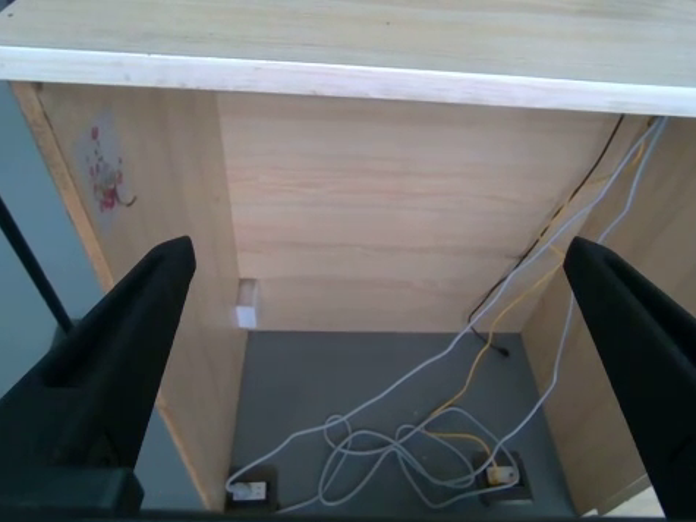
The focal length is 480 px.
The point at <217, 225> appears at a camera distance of eight hundred forty-five millimetres.
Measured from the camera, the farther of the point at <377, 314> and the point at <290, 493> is the point at <377, 314>.
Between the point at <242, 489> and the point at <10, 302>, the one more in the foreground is the point at <242, 489>.
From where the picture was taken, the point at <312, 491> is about one thousand forty millimetres away.
